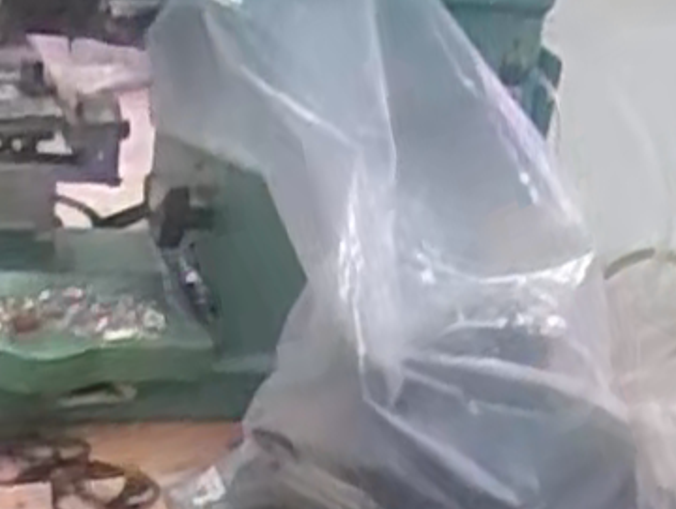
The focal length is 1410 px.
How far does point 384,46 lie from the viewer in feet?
3.011

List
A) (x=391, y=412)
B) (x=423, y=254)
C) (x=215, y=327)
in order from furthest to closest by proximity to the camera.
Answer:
(x=215, y=327) > (x=423, y=254) > (x=391, y=412)

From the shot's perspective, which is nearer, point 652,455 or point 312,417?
point 312,417

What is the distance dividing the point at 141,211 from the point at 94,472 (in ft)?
1.718

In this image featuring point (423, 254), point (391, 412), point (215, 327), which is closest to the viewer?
point (391, 412)

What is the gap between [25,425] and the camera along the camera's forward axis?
106.5 centimetres

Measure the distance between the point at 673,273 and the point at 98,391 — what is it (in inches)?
20.90

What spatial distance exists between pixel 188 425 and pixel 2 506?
0.201 meters

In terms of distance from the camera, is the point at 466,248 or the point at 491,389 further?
the point at 466,248

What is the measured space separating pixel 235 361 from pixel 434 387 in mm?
316

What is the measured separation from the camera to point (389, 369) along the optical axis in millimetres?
785

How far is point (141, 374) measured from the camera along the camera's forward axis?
1076mm

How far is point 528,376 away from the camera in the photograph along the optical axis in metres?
0.818

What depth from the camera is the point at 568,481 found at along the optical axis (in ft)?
2.611

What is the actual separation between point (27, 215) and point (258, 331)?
1.136ft

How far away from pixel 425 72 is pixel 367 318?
19.8cm

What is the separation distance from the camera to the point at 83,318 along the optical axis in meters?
1.094

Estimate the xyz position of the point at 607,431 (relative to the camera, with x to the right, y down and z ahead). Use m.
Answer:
(0.153, 0.100, 0.805)

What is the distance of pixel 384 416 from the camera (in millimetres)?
761

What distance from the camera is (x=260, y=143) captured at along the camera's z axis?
2.953 feet

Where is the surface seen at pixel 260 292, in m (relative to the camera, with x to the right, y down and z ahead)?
(-0.061, 0.029, 1.102)

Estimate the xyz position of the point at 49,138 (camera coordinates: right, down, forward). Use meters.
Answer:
(-0.252, -0.102, 1.235)

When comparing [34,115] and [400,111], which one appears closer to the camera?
[400,111]
